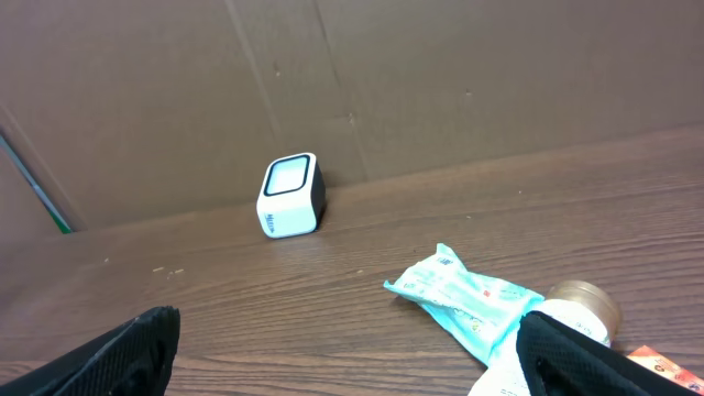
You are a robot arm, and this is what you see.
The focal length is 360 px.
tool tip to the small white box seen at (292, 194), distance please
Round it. It's 44 centimeters.
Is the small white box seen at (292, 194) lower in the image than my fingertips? No.
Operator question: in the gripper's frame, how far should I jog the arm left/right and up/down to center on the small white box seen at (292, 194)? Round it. Go 9 centimeters to the left and 15 centimeters down.
